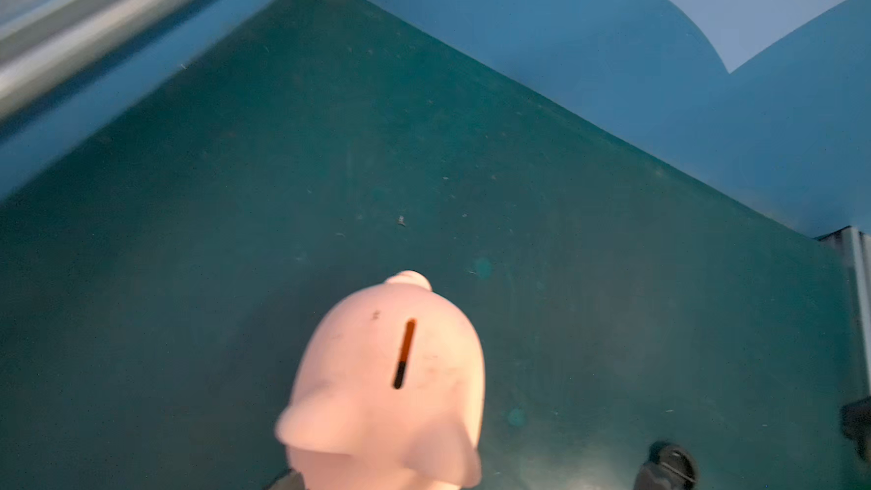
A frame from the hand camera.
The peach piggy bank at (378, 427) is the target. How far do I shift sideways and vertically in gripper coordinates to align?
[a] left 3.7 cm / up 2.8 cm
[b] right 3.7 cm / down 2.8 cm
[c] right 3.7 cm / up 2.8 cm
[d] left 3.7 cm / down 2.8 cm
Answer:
[d]
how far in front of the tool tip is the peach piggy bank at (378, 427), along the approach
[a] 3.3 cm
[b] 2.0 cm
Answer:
[a]
